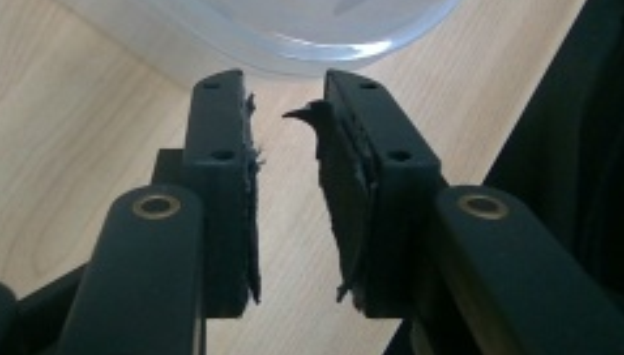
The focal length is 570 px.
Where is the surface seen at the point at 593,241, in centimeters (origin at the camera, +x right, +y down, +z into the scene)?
(13.0, 2.9, 28.5)

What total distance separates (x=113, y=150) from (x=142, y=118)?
15mm

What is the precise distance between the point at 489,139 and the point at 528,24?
5.4 cm

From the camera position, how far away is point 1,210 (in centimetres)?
18.8

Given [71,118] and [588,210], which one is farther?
[588,210]

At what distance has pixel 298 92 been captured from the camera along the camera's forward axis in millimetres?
222

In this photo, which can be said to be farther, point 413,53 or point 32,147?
point 413,53

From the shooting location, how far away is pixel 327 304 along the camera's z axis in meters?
0.229

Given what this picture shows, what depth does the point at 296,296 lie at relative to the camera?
225mm

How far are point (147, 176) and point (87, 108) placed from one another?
33 mm

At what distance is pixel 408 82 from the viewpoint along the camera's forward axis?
0.778 ft

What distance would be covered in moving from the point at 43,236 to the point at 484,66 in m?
0.189

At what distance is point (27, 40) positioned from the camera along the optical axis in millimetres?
188

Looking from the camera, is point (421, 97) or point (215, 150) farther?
point (421, 97)

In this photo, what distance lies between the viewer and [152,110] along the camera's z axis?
0.669 feet

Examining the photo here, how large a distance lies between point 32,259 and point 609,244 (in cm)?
24.9

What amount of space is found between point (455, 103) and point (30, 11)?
6.76 inches

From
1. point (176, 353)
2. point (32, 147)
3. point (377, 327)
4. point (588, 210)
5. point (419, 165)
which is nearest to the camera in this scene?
point (176, 353)

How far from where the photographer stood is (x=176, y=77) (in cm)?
20.5

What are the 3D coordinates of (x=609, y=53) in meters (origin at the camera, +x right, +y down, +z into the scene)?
(0.145, -0.062, 0.293)

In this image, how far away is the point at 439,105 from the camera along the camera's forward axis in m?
0.242

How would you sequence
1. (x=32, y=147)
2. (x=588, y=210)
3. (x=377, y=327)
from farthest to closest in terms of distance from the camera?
(x=588, y=210)
(x=377, y=327)
(x=32, y=147)

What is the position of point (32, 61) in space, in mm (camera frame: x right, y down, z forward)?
(-100, -41, 189)
